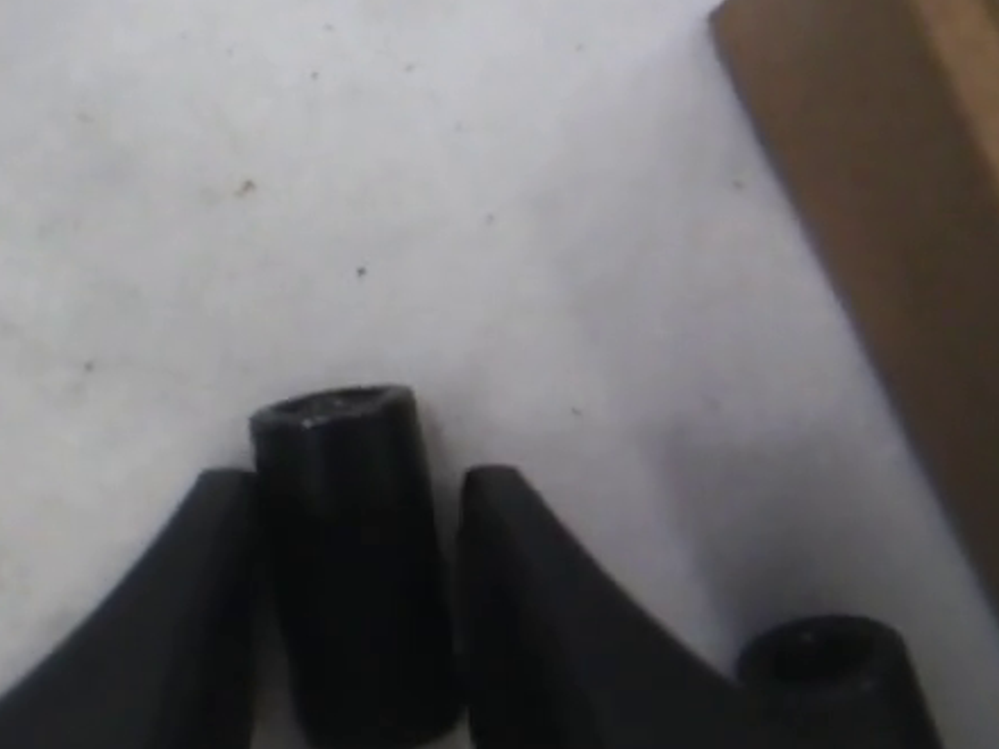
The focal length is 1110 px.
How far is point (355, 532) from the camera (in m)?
0.107
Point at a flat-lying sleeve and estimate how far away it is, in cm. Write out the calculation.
Position in the image: (350, 618)
Edges: (270, 588), (443, 558)
Size in pixels = √((443 - 270)² + (588 - 558)²) = 176 px
Real size ≈ 1.8 cm
Depth = focal length · real size / size in pixels = 1110 · 1.8 / 176 = 11.4 cm
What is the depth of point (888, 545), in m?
0.132
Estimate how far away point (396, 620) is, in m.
0.108
